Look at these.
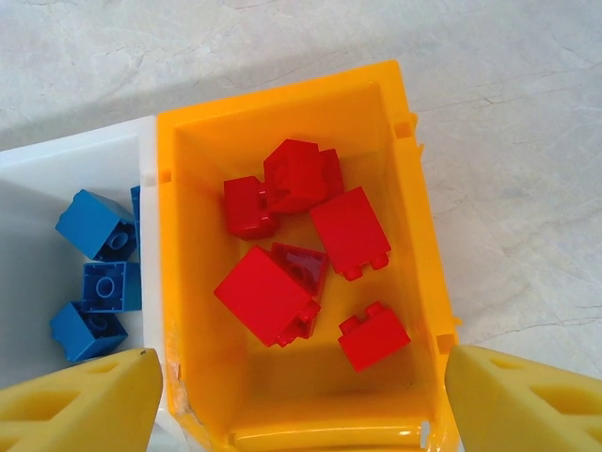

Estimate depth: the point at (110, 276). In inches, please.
It's 9.3 in away.

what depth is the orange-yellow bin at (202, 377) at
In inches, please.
It's 6.9 in away.

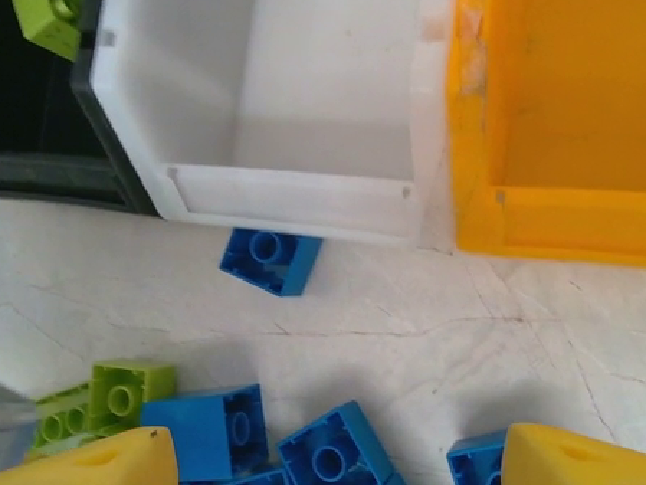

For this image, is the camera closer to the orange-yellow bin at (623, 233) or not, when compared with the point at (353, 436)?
Yes

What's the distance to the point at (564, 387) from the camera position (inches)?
The point at (564, 387) sits about 7.9 in away.

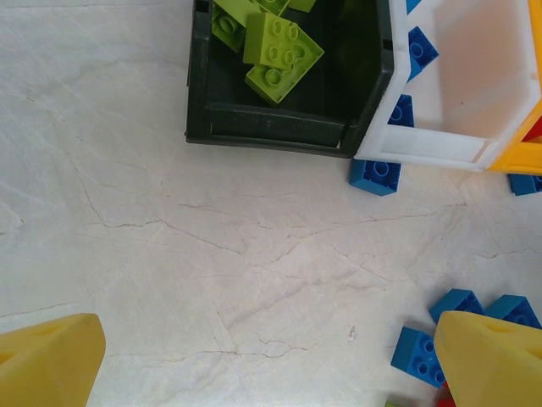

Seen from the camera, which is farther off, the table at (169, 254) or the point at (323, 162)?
It would be the point at (323, 162).

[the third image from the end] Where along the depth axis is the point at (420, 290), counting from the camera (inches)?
Roughly 5.8 in from the viewpoint.

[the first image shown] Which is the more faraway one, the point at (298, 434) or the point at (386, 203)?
Looks like the point at (386, 203).

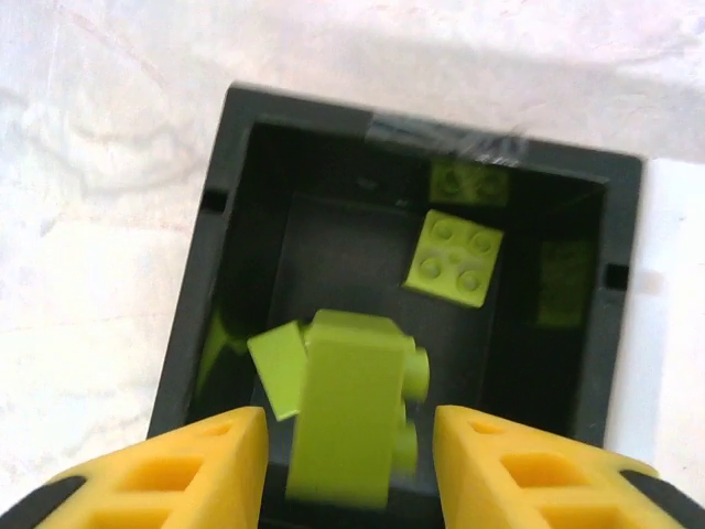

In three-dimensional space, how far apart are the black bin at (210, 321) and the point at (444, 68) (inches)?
Around 6.3 in.

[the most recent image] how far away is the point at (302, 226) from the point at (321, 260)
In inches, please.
I'd say 0.7 in.

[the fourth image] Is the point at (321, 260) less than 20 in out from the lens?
Yes

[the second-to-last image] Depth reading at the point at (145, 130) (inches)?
The depth is 9.1 in.

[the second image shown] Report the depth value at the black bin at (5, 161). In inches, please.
Depth: 9.7 in.

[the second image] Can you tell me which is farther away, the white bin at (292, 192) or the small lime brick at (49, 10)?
The small lime brick, it's more distant.

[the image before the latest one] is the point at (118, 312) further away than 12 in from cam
No

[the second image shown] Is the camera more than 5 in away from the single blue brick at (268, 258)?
Yes

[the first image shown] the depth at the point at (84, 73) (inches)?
Roughly 12.0 in.

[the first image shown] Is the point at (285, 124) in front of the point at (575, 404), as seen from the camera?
No

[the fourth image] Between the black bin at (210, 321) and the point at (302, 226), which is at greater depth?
The point at (302, 226).

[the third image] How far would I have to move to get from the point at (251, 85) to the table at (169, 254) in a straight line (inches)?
Straight line: 5.3 in.

